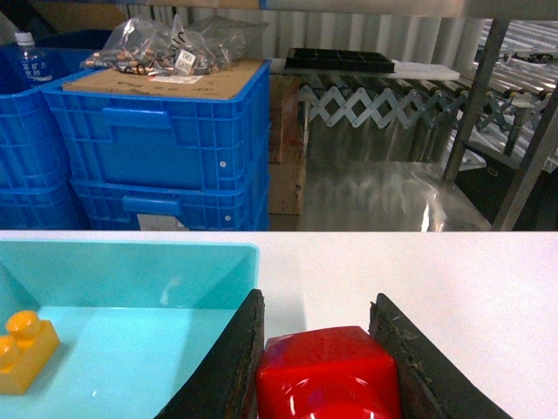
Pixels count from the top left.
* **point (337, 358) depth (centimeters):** 7.7
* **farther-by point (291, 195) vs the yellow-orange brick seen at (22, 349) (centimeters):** 75.8
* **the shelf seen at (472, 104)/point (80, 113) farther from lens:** shelf seen at (472, 104)
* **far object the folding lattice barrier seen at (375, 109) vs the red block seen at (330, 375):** folding lattice barrier
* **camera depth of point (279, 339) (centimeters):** 9.5
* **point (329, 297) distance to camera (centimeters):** 48.3
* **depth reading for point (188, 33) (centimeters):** 72.9
